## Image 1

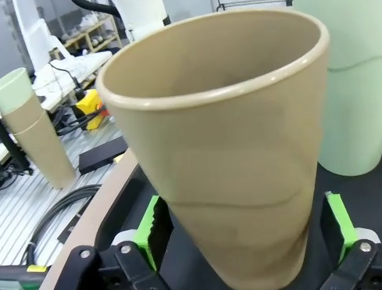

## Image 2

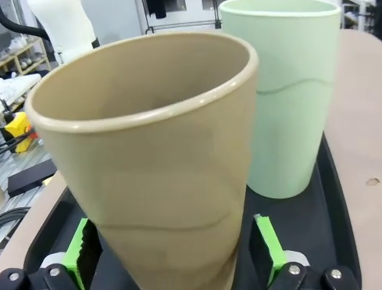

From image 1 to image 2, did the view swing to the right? yes
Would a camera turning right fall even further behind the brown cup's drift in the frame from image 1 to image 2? yes
